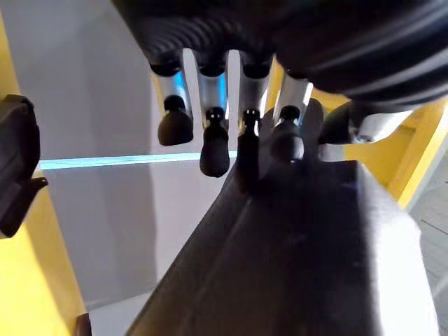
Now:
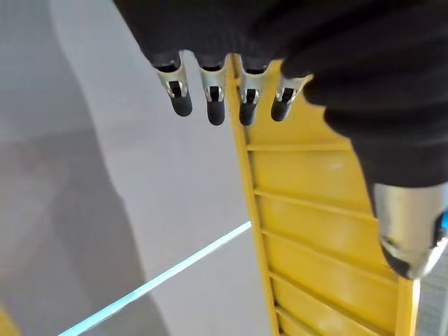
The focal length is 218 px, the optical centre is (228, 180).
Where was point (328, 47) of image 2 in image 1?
on the gripper
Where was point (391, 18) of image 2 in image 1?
on the gripper
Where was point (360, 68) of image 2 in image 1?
on the gripper
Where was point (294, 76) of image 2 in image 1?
on the gripper
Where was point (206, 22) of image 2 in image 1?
on the gripper
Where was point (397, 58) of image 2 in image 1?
on the gripper
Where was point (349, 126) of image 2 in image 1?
on the gripper
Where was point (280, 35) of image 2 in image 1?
on the gripper
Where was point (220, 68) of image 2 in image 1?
on the gripper
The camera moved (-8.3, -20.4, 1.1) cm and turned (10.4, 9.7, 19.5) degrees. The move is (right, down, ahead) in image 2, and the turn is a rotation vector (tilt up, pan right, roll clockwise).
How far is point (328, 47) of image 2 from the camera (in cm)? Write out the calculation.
Match in image 1: it moves with the camera, so can't triangulate
Depth ≈ 5.9 cm
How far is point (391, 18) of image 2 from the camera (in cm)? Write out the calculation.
Match in image 1: it moves with the camera, so can't triangulate
Depth ≈ 4.7 cm
